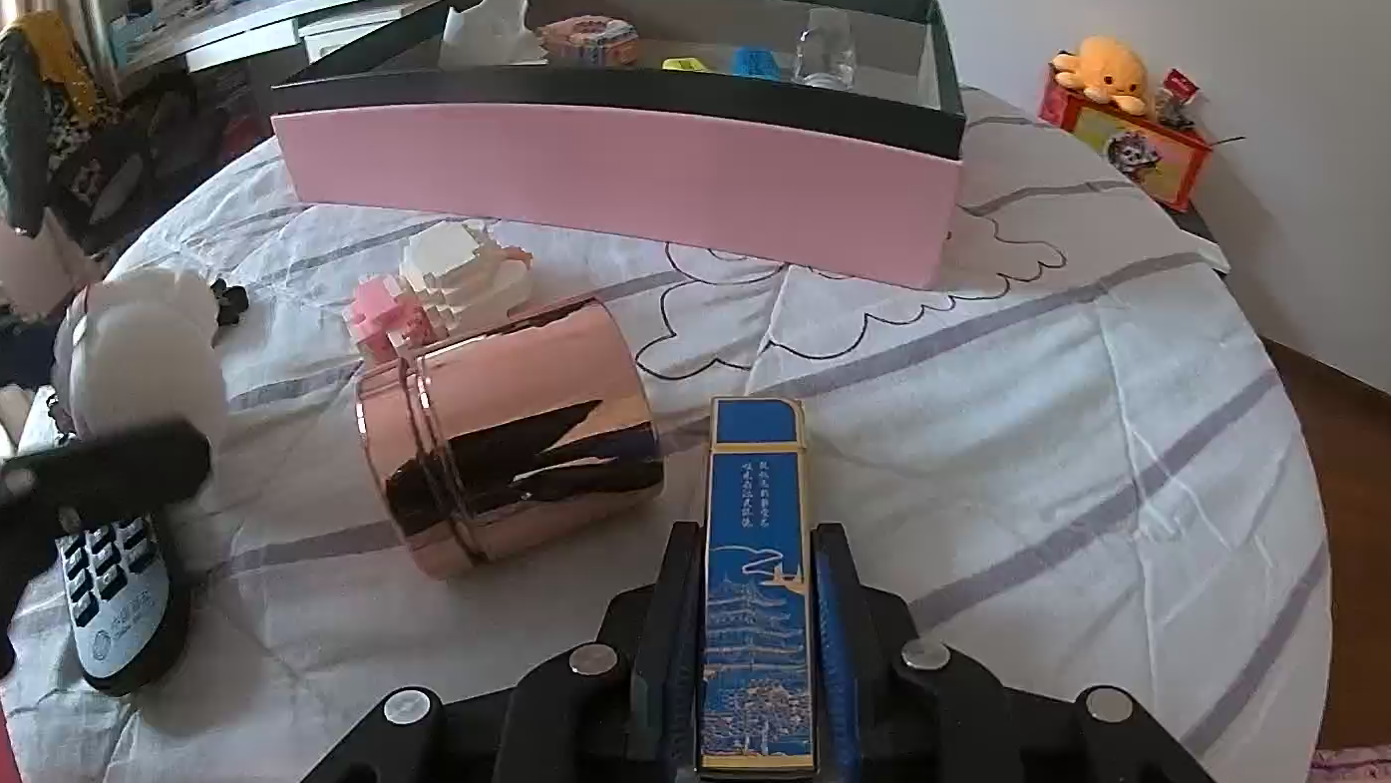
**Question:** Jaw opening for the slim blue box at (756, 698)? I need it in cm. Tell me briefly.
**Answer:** Roughly 1.8 cm.

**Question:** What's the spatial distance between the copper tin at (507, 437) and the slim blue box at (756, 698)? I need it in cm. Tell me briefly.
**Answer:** Straight line: 5.9 cm.

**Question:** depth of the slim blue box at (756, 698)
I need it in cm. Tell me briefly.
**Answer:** 8.5 cm or so.

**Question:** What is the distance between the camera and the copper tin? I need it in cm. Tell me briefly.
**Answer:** Approximately 9.8 cm.

